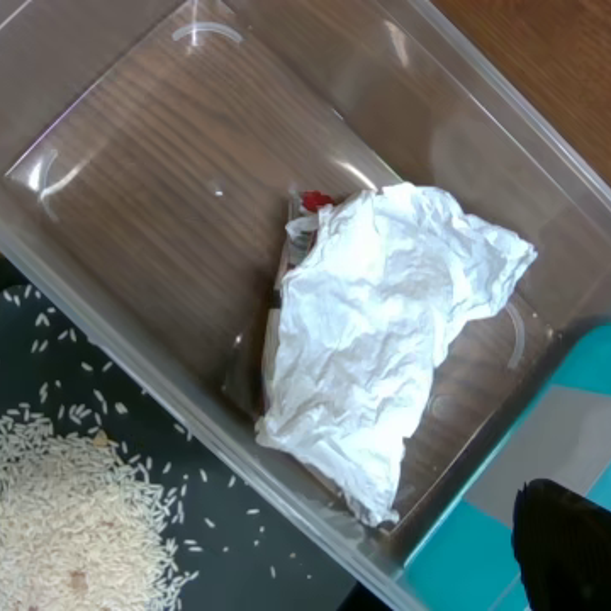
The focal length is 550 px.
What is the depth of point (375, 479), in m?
0.245
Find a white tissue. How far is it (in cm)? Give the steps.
Position in the image: (413, 269)
Edges: (282, 292), (433, 372)
Span in pixels = √((433 − 282)² + (372 − 292)²) = 171 px
True span ≈ 7.9 cm
Distance from the camera = focal length × true span ÷ span in pixels = 550 × 7.9 ÷ 171 = 25.4 cm
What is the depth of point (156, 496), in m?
0.289
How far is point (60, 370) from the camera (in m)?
0.286
